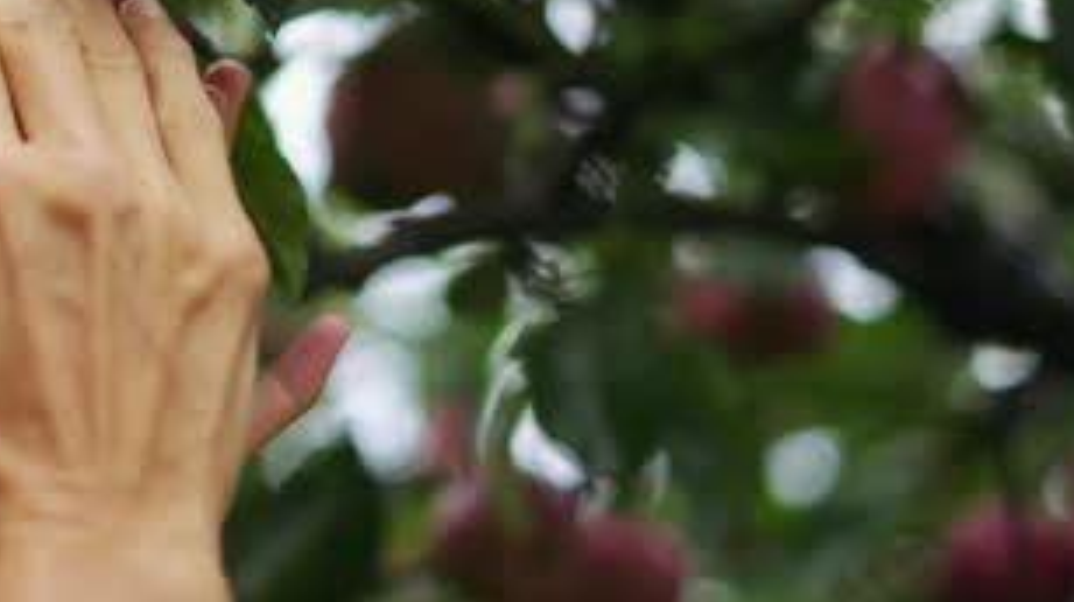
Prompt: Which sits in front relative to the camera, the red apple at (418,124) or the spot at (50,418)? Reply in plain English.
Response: The nearer to the camera, of the red apple at (418,124) and the spot at (50,418), is the spot at (50,418).

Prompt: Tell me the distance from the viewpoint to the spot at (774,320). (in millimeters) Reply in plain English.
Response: In this image, the depth of the spot at (774,320) is roughly 2126 mm.

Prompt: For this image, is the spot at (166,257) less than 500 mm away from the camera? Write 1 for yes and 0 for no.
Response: 0

